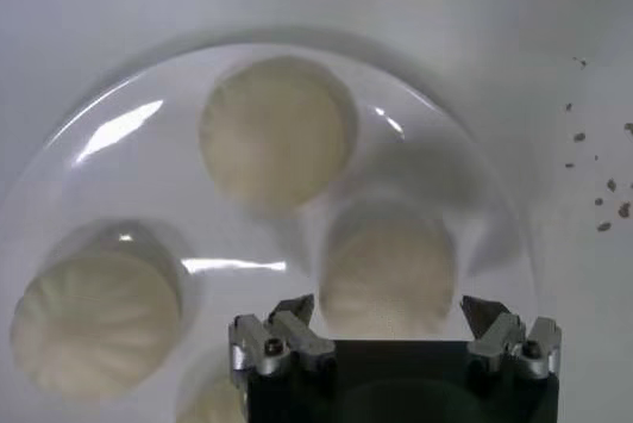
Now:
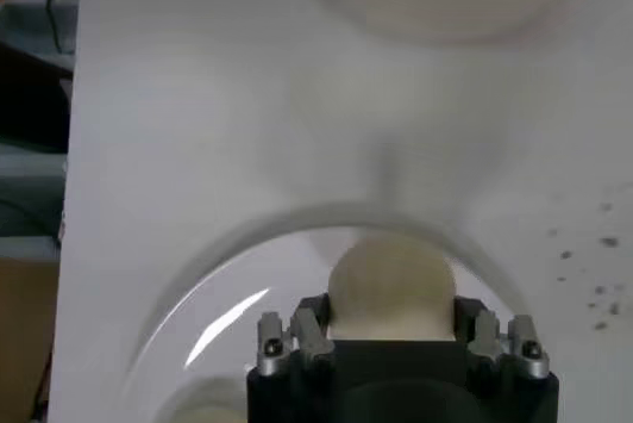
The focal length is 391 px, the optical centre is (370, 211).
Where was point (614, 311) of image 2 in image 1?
[627, 211]
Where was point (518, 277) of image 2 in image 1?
[518, 155]
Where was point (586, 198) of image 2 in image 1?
[618, 70]
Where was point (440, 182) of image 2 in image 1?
[439, 24]
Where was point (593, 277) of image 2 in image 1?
[608, 168]
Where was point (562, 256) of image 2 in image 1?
[576, 138]
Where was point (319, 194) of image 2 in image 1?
[282, 18]
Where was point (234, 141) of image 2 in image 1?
out of view
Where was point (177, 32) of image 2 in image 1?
out of view
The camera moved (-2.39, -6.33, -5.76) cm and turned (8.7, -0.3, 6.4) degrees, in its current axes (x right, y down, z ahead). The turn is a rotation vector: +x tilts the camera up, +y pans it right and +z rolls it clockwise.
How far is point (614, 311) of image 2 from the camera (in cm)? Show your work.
Same point in image 1: (627, 211)
Lens distortion: small
With the camera's turn undone = (627, 211) rotated by (-8.7, 0.3, -6.4) degrees = (633, 242)
Parallax in y = 242 − 311 = -69 px
Pixels from centre = 242 − 211 = 31 px
Depth = (focal length × move down − pixels from centre × move ahead) / parallax = (391 × (-6.33) − 31 × (-5.76)) / (-69) = (-2475.03 − (-178.56)) / (-69) = -2296.47 / (-69) = 33.3 cm
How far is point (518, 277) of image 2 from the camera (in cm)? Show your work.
Same point in image 1: (518, 155)
Lens distortion: small
With the camera's turn undone = (518, 155) rotated by (-8.7, 0.3, -6.4) degrees = (515, 199)
Parallax in y = 199 − 277 = -78 px
Pixels from centre = 199 − 211 = -12 px
Depth = (focal length × move down − pixels from centre × move ahead) / parallax = (391 × (-6.33) − (-12) × (-5.76)) / (-78) = (-2475.03 − 69.12) / (-78) = -2544.15 / (-78) = 32.6 cm
